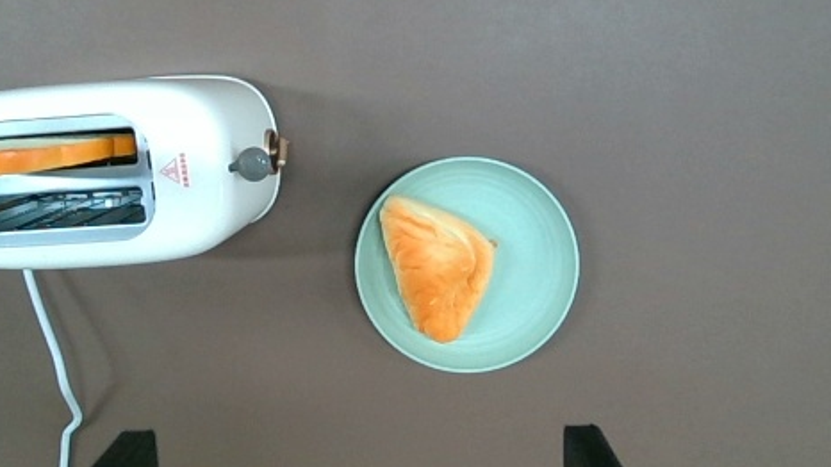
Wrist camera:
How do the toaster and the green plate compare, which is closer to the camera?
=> Going with the toaster.
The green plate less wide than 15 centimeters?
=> no
